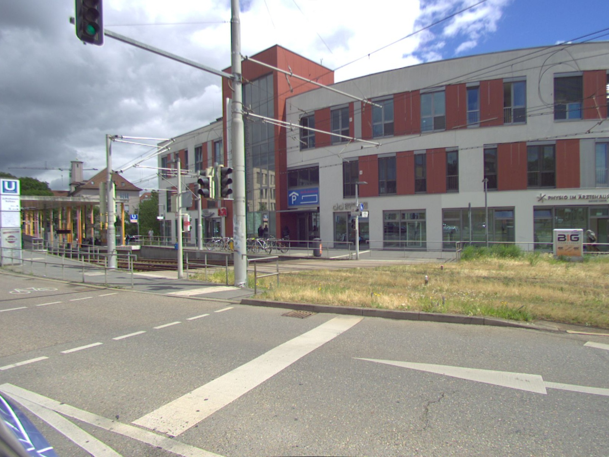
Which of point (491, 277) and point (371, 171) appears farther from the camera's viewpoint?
point (371, 171)

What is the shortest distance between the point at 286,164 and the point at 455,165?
13.6 m

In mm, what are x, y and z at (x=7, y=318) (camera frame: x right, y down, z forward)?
(-5440, 1608, 7135)

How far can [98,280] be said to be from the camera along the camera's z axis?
13.4 meters

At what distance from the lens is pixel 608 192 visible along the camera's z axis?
22.2 m

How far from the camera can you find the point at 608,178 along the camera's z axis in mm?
22232

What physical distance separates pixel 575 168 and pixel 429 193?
8.52 metres

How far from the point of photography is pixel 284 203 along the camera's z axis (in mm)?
31675

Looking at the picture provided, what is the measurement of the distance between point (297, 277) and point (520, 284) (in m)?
7.01

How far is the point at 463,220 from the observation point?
24492 millimetres

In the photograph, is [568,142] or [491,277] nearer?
[491,277]

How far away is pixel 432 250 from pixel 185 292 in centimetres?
1476

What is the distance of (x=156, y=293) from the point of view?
9.97 metres

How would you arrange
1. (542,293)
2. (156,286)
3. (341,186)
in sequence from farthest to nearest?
(341,186) > (156,286) > (542,293)

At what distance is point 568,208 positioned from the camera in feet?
74.4

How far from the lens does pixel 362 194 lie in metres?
27.4

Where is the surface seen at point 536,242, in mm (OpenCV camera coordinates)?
(14333, 809, 23094)

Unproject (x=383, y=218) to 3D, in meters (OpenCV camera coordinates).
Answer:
(5.59, -0.73, 26.70)

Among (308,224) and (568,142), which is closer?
(568,142)

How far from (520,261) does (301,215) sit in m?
19.5

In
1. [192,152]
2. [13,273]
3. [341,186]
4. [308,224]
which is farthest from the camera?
[192,152]

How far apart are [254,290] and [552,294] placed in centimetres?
703

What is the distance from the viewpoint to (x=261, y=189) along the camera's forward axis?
33216 mm
